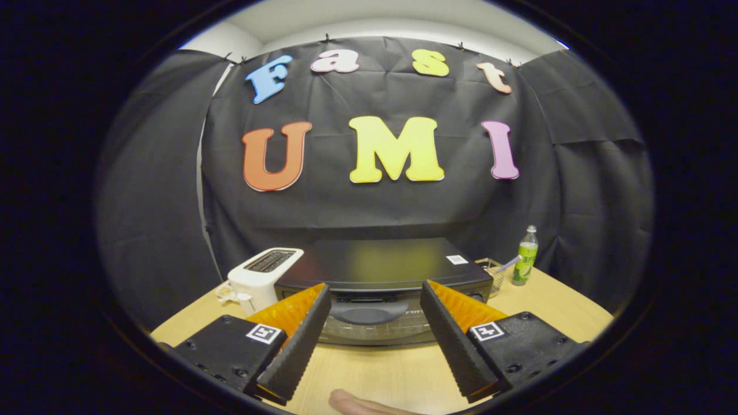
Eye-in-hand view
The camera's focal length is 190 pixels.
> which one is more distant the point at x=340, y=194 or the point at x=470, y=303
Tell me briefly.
the point at x=340, y=194
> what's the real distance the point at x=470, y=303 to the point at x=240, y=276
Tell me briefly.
Just about 390mm.
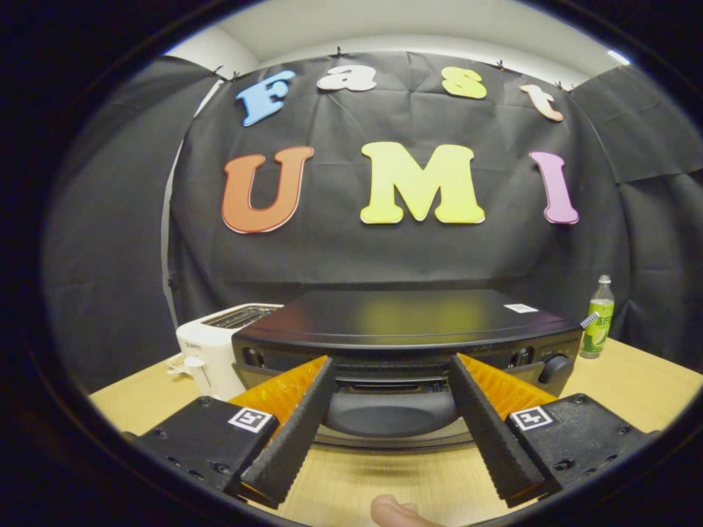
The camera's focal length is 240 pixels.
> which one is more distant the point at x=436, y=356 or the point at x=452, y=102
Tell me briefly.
the point at x=452, y=102
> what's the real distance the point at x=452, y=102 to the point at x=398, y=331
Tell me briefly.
Just about 968mm.
